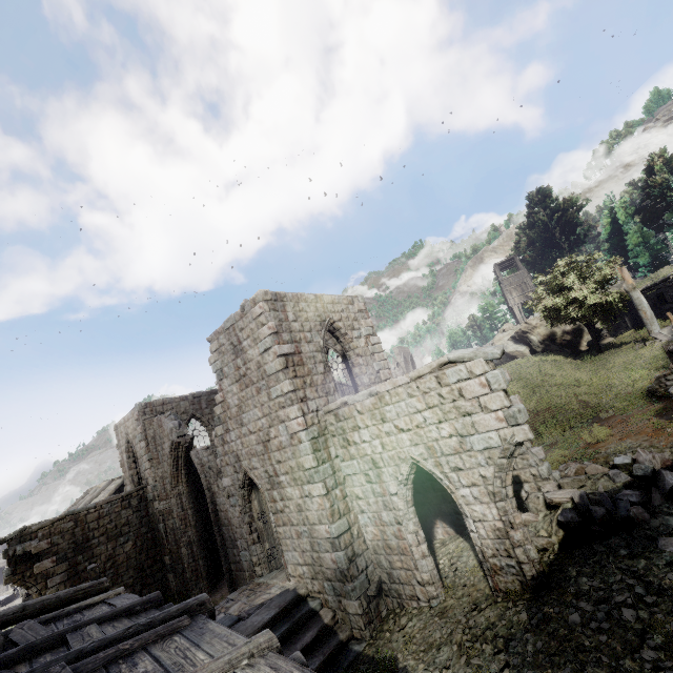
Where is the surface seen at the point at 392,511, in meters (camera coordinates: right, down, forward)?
(1.67, 5.20, 9.99)

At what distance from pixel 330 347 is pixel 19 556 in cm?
1937

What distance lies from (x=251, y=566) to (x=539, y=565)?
412 inches

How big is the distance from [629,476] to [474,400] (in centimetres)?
455

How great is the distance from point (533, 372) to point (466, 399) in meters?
13.9

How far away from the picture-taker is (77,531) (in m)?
16.8

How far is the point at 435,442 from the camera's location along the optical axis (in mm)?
8945

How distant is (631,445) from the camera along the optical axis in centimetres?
1059

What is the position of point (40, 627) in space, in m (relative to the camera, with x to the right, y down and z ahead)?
(-5.36, 5.26, 6.09)

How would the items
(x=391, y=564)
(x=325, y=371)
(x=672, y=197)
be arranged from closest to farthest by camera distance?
1. (x=391, y=564)
2. (x=325, y=371)
3. (x=672, y=197)

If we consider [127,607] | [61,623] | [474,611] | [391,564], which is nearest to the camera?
[127,607]

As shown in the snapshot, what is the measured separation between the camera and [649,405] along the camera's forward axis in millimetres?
12281

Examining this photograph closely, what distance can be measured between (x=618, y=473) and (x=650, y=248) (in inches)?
1548

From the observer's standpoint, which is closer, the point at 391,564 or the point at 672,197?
the point at 391,564

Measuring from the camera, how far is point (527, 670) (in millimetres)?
6047

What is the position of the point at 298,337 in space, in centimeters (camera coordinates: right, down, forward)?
(-140, 2, 1224)

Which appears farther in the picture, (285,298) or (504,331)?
(504,331)

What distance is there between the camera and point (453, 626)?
26.4 ft

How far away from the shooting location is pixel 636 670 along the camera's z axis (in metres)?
5.14

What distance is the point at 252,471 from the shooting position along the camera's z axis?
1279 cm

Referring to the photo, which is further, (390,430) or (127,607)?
(390,430)

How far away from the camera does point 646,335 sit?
22125 mm

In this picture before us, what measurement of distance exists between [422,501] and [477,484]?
535cm
